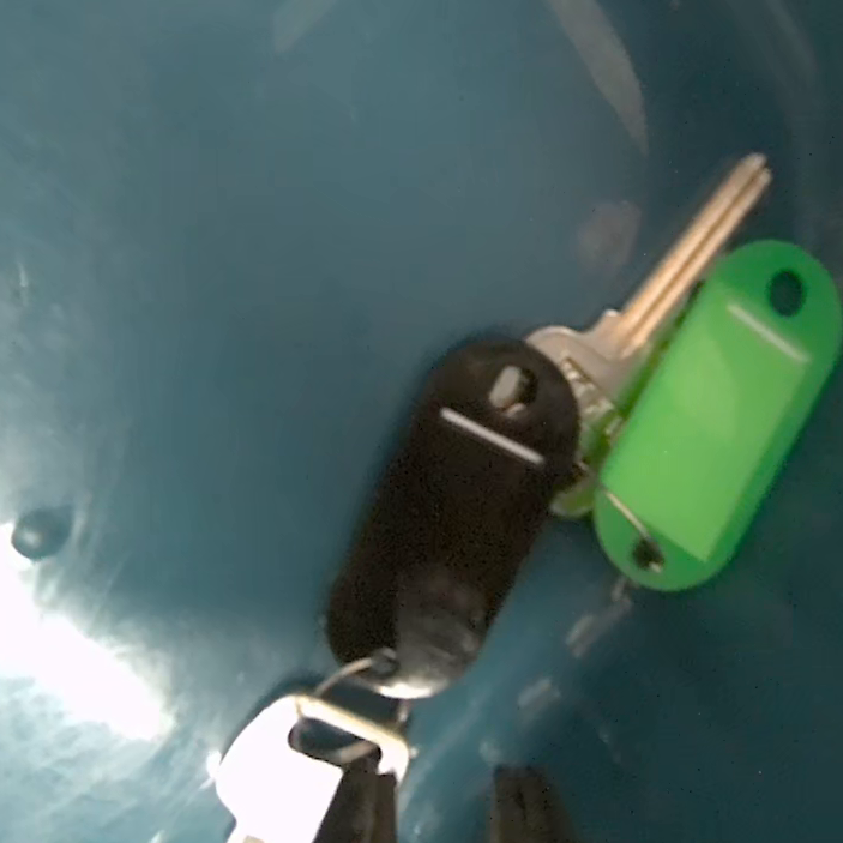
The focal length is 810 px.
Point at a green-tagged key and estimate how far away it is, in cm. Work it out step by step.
Location: (750, 357)
Edges: (629, 577), (805, 252)
Span in pixels = sqrt((805 - 629)^2 + (577 - 252)^2) = 370 px
Real span: about 4.8 cm
Depth = focal length * real span / span in pixels = 810 * 4.8 / 370 = 10.5 cm
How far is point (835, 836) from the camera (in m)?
0.086
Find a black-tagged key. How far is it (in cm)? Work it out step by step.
Location: (486, 458)
Edges: (371, 684), (537, 351)
Span in pixels = sqrt((537 - 371)^2 + (684 - 351)^2) = 372 px
Real span: about 4.8 cm
Depth = focal length * real span / span in pixels = 810 * 4.8 / 372 = 10.5 cm
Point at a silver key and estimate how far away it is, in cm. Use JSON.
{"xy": [278, 788], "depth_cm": 11.2}
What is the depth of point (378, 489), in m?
0.105
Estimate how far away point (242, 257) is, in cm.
9.4
